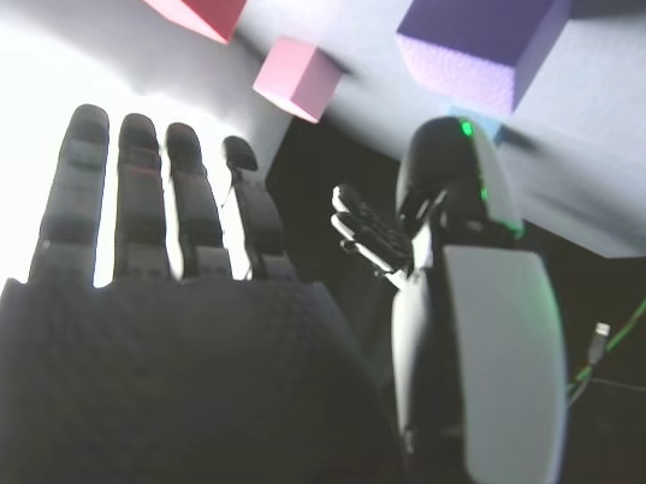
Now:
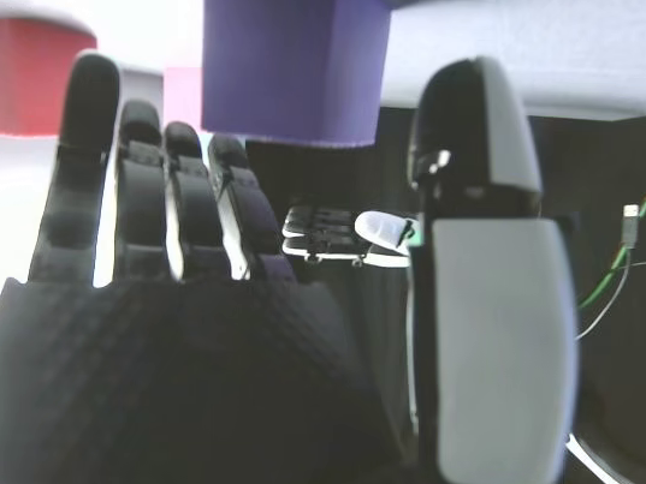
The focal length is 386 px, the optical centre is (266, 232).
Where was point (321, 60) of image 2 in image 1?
[541, 6]
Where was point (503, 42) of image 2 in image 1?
[617, 98]
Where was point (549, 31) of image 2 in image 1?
out of view
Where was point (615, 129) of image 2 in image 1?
[601, 265]
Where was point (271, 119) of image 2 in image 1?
[473, 37]
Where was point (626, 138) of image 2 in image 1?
[607, 277]
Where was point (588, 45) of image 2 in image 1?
out of view
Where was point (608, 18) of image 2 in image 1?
out of view
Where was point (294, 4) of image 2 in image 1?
out of view
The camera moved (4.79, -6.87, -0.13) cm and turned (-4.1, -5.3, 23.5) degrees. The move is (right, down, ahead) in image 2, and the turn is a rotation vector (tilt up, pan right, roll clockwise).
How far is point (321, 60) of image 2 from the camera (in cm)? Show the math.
Same point in image 1: (541, 6)
Lens distortion: too large to triangulate
Estimated depth ≈ 11.1 cm
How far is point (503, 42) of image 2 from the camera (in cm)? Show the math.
Same point in image 1: (617, 98)
Lens distortion: too large to triangulate
Estimated depth ≈ 16.9 cm
